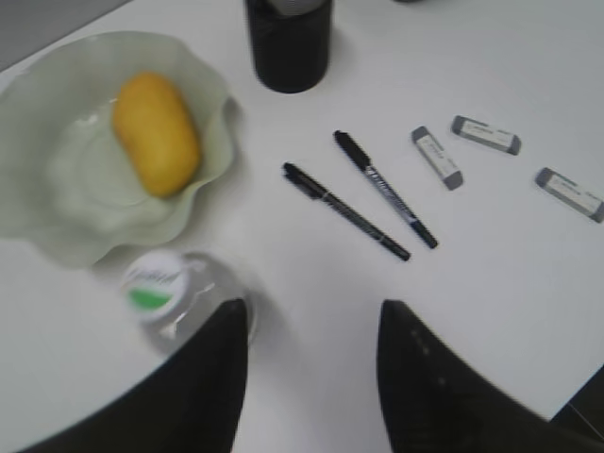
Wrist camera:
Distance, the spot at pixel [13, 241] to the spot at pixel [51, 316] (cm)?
8 centimeters
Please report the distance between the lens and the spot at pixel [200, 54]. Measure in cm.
47 centimeters
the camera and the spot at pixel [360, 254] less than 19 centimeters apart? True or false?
false
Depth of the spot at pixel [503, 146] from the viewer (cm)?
42 centimeters
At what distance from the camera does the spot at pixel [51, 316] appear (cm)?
38 centimeters
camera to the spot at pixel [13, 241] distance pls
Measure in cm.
41 centimeters
